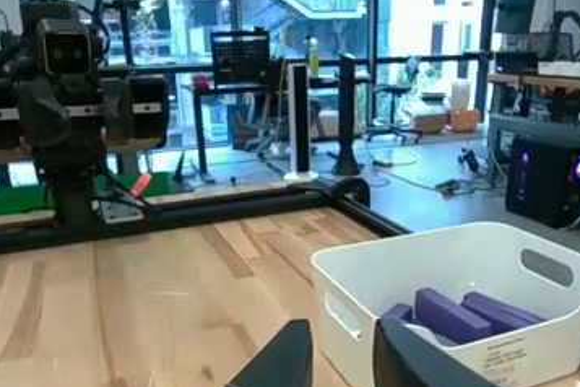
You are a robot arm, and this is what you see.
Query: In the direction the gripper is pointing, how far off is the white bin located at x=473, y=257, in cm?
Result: Around 35.5 centimeters
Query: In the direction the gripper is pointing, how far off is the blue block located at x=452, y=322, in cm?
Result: Around 26.1 centimeters
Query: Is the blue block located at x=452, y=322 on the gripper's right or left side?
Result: Right
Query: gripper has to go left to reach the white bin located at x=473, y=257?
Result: Nope
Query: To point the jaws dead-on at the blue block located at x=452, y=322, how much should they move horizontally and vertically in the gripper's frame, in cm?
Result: Right by 10.2 centimeters and down by 13.2 centimeters
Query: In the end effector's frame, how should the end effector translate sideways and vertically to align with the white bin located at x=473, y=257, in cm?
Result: Right by 14.5 centimeters and down by 11.5 centimeters
